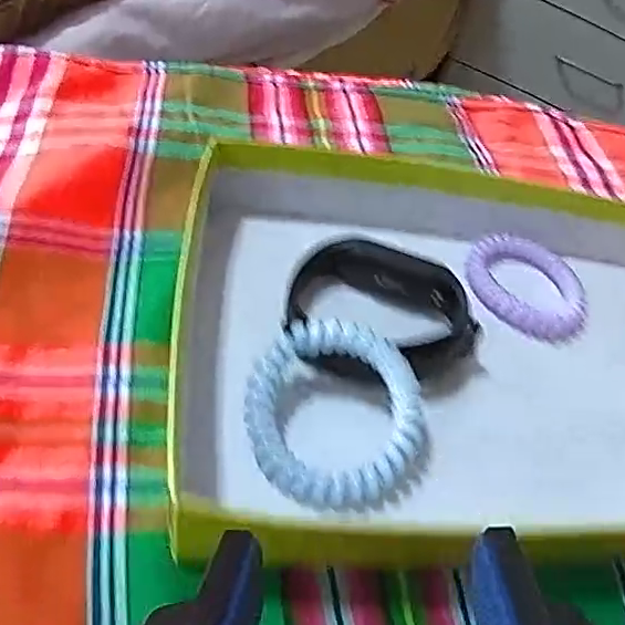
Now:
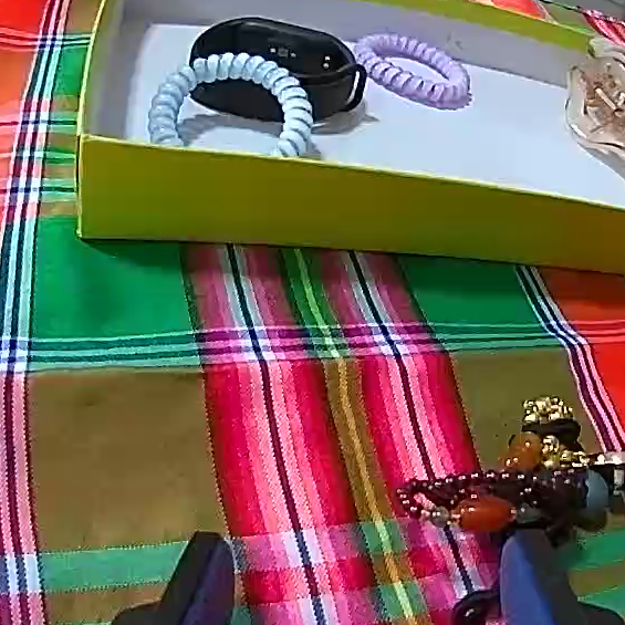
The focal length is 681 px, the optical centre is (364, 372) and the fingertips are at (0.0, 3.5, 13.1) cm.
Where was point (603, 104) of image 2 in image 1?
out of view
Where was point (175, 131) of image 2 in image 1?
[272, 422]
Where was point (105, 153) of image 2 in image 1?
[201, 522]
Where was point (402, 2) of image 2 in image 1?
[518, 198]
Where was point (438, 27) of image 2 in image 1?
[555, 223]
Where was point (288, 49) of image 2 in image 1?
[394, 280]
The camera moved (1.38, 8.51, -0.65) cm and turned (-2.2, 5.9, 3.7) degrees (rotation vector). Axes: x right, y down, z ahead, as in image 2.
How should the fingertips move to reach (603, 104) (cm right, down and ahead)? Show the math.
Match in image 1: out of view, so can't triangulate
Estimated depth ≈ 28.0 cm
Right of the camera ≈ 10.9 cm
Down from the camera ≈ -12.2 cm
From the fingertips = (right, down, depth) - fingertips = (10.9, -12.2, 28.0) - (0.0, 3.5, 13.1) = (10.9, -15.7, 14.9) cm
Would the fingertips close on that exact spot? no
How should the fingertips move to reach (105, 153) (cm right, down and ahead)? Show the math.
Match in image 1: (201, 522)
Lens distortion: large, but it has little effect on this depth
With the camera's turn undone = (201, 522) rotated by (2.2, -5.9, -3.7) degrees = (136, 512)
Parallax in y = 512 - 153 = 359 px
Pixels from centre = 512 - 372 = 140 px
Depth = (focal length × move down - pixels from centre × move ahead) / parallax = (681 × 8.51 - 140 × (-0.65)) / 359 = (5795.31 - (-91)) / 359 = 5886.31 / 359 = 16.4 cm
Right of the camera ≈ -6.8 cm
Down from the camera ≈ -5.8 cm
From the fingertips = (right, down, depth) - fingertips = (-6.8, -5.8, 16.4) - (0.0, 3.5, 13.1) = (-6.8, -9.3, 3.3) cm
Would the fingertips close on that exact spot? no
